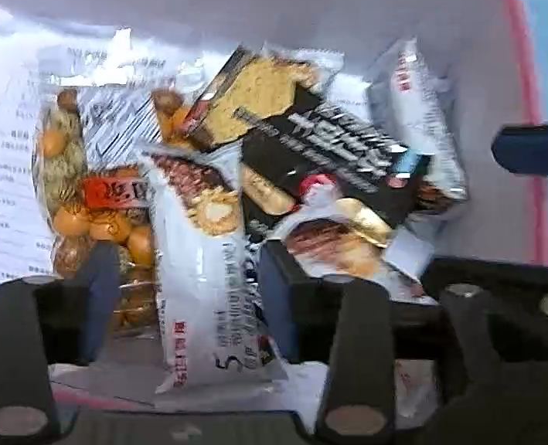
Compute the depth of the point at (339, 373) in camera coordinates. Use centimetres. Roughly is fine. 8 centimetres
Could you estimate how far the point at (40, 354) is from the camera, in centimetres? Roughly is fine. 8 centimetres
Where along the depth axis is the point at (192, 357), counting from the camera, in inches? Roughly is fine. 8 inches
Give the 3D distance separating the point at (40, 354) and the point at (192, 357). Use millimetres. 126 millimetres
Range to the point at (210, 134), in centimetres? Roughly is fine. 28 centimetres
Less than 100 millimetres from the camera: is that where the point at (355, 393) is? yes
